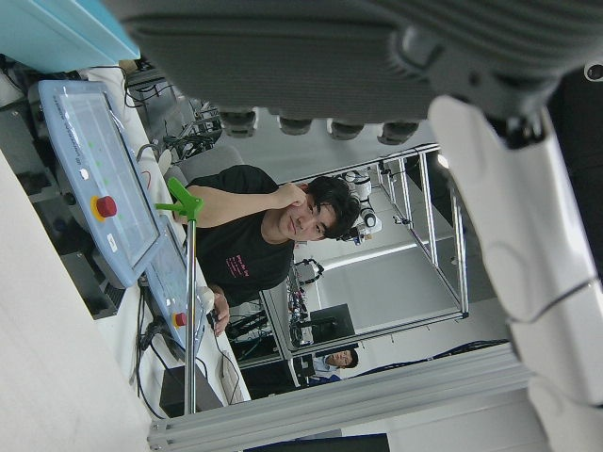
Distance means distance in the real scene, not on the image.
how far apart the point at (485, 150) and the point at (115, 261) Roughly 65.9 cm in a straight line.
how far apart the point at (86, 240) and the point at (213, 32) Roughly 62.6 cm in a straight line.
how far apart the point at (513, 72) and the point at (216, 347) Roughly 142.3 cm in a straight line.
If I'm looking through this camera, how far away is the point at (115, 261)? About 65.2 cm.
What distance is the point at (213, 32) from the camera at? Depth: 7.6 cm.
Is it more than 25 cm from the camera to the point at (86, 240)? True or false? True.
